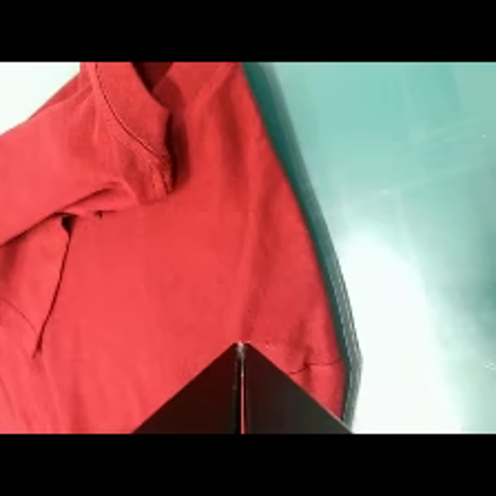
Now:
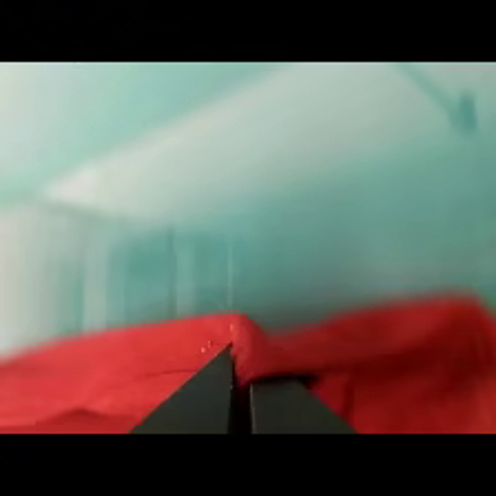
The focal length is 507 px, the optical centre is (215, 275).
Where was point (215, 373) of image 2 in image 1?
on the gripper
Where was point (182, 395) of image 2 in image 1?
on the gripper
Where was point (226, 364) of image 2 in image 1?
on the gripper
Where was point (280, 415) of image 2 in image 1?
on the gripper
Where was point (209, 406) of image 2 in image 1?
on the gripper
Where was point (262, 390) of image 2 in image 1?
on the gripper
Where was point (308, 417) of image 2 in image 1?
on the gripper
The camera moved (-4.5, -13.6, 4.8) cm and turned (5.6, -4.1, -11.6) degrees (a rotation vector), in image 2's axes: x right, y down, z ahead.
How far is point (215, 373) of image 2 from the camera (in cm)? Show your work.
Match in image 1: it moves with the camera, so can't triangulate
Estimated depth ≈ 13.8 cm
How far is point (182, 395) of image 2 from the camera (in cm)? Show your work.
Match in image 1: it moves with the camera, so can't triangulate
Estimated depth ≈ 12.5 cm
